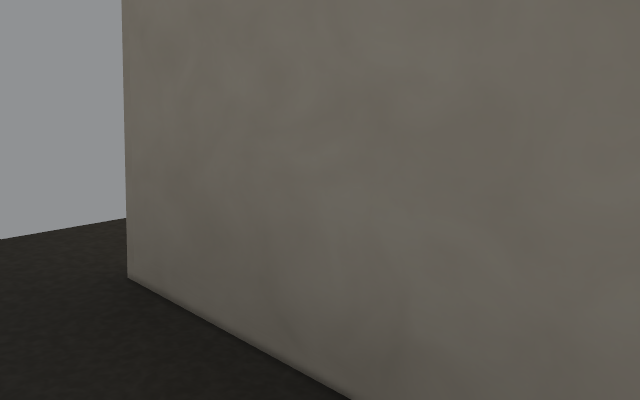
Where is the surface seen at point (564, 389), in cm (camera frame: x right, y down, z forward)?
(58.7, 45.5, 136.7)

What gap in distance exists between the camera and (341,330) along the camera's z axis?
1.835 m

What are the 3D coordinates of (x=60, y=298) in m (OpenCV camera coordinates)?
(-1.125, 0.427, 2.468)

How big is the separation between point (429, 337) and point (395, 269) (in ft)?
0.697

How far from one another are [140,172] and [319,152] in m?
1.085

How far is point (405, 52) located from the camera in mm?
1536

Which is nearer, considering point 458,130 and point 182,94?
point 458,130

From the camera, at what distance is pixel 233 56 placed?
200.8cm

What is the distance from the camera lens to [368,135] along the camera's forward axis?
165.7 cm

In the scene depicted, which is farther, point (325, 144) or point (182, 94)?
point (182, 94)

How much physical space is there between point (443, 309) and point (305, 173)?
616mm

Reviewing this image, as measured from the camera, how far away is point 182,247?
238.8 cm

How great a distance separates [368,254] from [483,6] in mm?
761

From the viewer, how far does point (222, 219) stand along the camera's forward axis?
7.144 feet

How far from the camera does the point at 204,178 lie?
2219 millimetres

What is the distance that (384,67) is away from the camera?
1588mm

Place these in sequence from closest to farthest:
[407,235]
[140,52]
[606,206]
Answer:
[606,206], [407,235], [140,52]

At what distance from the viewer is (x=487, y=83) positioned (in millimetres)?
1392

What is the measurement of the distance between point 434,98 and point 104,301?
1720mm

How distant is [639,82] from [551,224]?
1.179ft

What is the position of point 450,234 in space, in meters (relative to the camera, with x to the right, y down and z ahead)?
(0.348, 0.092, 1.519)

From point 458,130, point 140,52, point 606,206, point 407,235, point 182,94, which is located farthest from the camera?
point 140,52

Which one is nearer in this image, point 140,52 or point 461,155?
point 461,155
